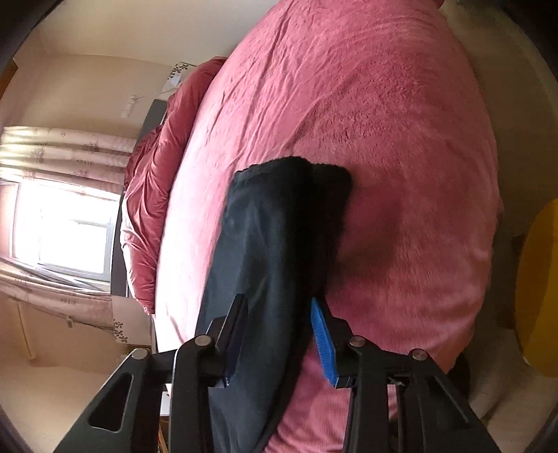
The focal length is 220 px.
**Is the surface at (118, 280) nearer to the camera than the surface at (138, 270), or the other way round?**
Checking the surface at (138, 270) against the surface at (118, 280), the one with less depth is the surface at (138, 270).

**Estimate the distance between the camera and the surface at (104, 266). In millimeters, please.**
The surface at (104, 266) appears at a camera distance of 1665 millimetres.

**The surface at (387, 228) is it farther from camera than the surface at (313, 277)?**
No

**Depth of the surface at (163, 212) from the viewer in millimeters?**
The camera is separated from the surface at (163, 212) by 1080 millimetres.

